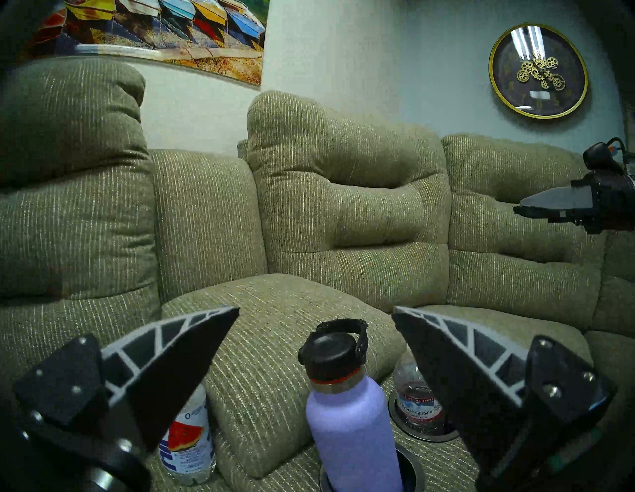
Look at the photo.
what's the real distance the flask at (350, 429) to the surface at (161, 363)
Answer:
171 millimeters.
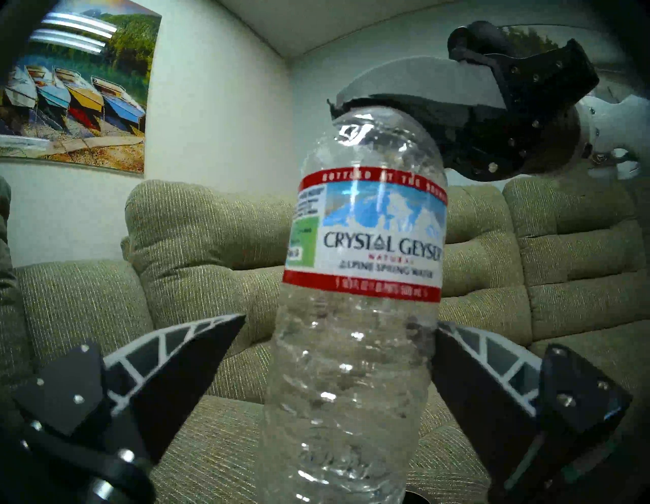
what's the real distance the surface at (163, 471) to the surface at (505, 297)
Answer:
1052 millimeters.
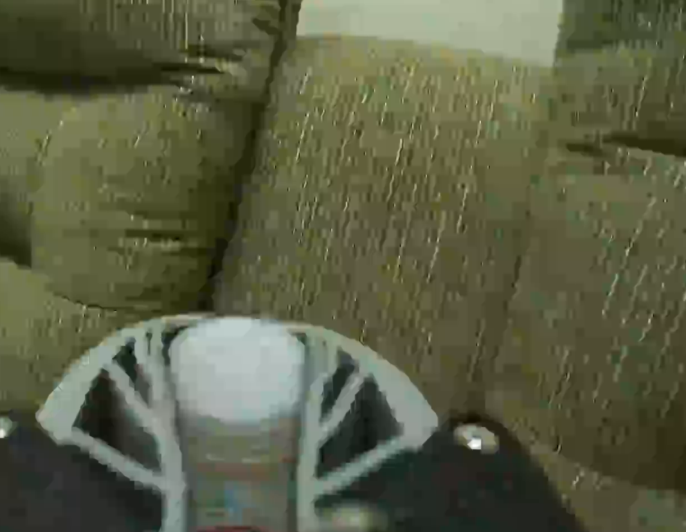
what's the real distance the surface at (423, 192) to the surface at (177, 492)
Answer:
486 millimeters.
